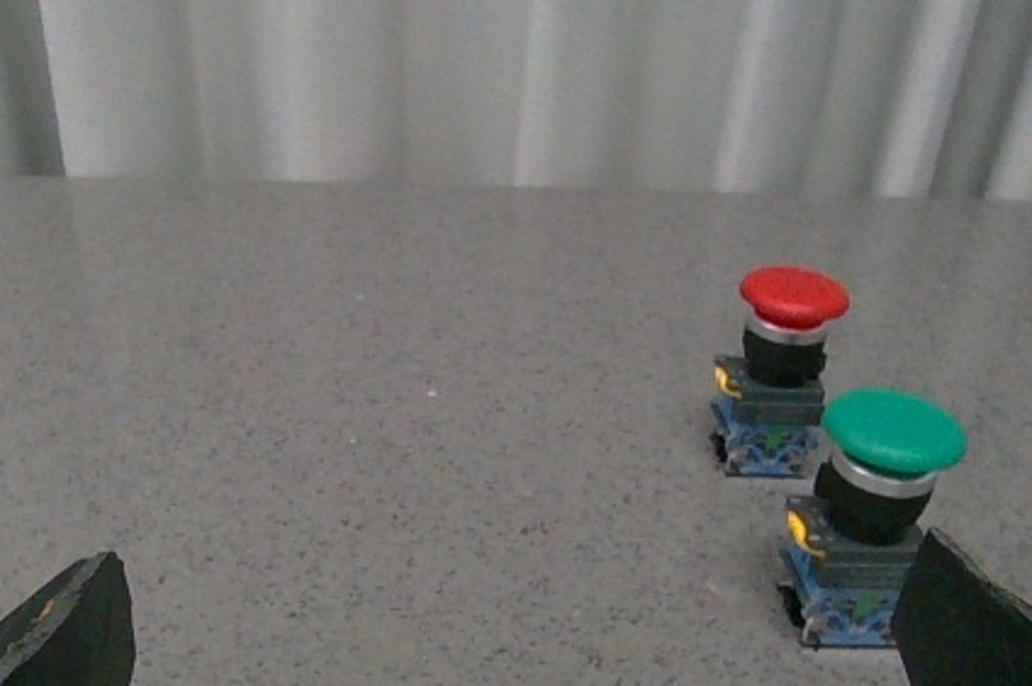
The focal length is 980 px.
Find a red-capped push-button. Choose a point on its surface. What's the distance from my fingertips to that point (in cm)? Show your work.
Where the fingertips would meet: at (509, 548), depth ≈ 10.2 cm
Red-capped push-button: at (792, 297), depth ≈ 34.6 cm
Forward = object depth − fingertip depth = 34.6 − 10.2 = 24.4 cm
Right of the fingertips ≈ 12.6 cm
Down from the fingertips ≈ -4.5 cm
Distance = √(forward² + right² + down²) = √(24.4² + 12.6² + (-4.5)²) = 27.8 cm
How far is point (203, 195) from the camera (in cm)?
65.8
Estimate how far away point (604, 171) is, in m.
0.69
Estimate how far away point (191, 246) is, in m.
0.58
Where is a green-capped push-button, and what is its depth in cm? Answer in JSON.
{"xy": [894, 431], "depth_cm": 27.2}
